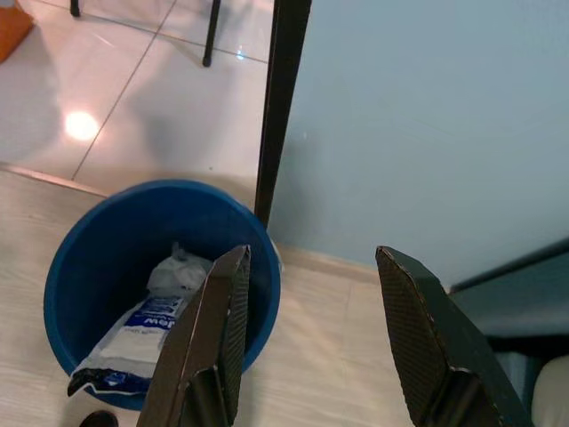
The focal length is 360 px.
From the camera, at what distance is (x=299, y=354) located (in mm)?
746

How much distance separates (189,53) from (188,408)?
1.100 metres

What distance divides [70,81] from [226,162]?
465 mm

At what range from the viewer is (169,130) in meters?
0.916

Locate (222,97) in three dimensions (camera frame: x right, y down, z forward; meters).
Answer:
(-0.169, -0.309, 0.974)

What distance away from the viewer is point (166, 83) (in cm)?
96.9

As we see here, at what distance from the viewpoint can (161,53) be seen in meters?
1.006

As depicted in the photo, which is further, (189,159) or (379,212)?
(189,159)

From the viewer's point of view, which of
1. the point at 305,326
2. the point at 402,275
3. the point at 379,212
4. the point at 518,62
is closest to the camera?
the point at 402,275

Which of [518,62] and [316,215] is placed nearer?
[518,62]

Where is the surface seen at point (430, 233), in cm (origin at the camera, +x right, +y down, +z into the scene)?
(22.7, 3.4, 56.4)

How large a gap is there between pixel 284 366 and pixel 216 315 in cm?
72.0

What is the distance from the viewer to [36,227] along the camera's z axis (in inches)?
31.22

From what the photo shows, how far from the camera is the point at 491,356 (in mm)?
68

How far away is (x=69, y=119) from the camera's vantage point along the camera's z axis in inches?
35.27

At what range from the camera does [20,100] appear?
0.898 meters

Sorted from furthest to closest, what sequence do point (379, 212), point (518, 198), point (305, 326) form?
1. point (305, 326)
2. point (379, 212)
3. point (518, 198)

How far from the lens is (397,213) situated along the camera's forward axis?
0.531m

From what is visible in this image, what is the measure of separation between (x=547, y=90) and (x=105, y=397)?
548 mm

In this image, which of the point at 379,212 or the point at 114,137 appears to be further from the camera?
the point at 114,137

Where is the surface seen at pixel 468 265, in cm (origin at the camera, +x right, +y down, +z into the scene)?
(32.4, 9.5, 64.0)

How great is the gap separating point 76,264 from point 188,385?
507mm

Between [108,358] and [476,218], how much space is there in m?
0.515
